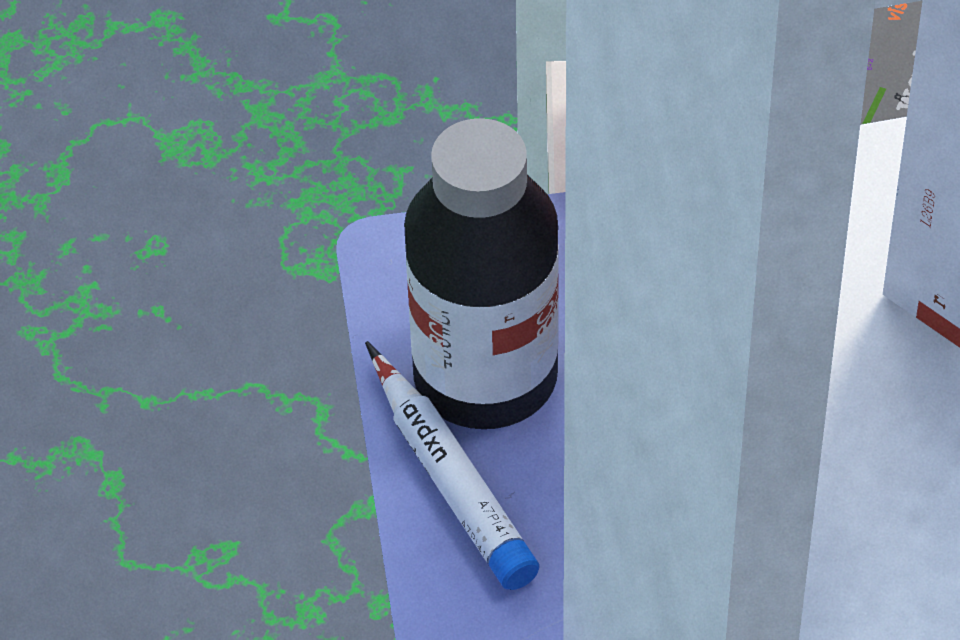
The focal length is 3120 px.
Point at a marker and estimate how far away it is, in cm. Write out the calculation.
Position in the image: (457, 479)
Edges: (429, 474), (463, 451)
Span in pixels = √((463 - 429)² + (474 - 451)²) = 41 px
True span ≈ 1.4 cm
Distance from the camera = focal length · true span / span in pixels = 3120 · 1.4 / 41 = 106.5 cm
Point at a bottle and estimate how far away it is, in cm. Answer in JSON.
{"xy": [482, 280], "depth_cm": 99.4}
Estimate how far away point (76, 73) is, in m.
2.080
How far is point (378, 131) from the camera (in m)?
2.045
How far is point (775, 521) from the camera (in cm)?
64.4
